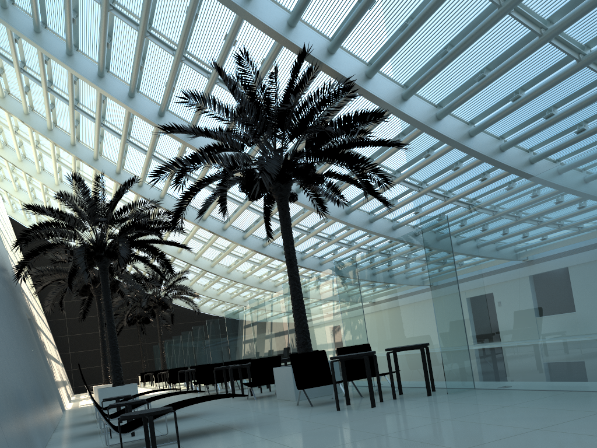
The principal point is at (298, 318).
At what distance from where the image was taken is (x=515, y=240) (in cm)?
659

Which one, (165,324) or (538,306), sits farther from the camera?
(165,324)

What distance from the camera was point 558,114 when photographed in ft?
35.2

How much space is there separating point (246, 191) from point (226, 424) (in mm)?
4899

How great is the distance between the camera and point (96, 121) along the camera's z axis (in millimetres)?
17296

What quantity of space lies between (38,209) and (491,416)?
11.8 metres

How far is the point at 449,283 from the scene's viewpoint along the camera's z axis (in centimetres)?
759

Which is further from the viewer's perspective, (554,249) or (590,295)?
(554,249)

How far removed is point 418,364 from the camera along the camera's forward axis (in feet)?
28.8

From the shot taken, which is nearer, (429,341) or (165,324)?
(429,341)

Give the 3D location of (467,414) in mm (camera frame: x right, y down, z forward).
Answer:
(1829, 1038, 5507)

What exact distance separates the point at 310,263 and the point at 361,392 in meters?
14.7

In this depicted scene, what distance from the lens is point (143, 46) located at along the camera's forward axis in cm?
1273

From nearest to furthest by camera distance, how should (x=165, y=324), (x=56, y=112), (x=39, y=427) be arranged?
(x=39, y=427), (x=56, y=112), (x=165, y=324)

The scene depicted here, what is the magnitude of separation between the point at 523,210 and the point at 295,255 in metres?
4.91

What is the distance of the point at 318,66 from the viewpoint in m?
10.7

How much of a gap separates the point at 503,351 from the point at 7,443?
19.8ft

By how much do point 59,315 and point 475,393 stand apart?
35.1 meters

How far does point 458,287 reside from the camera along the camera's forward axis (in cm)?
766

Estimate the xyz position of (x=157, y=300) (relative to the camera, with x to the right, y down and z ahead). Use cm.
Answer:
(-769, -101, 2764)

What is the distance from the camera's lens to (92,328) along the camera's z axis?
3705 cm

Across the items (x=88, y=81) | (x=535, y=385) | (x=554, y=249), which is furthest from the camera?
(x=88, y=81)

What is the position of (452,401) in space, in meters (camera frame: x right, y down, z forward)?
(2.01, 1.08, 6.61)
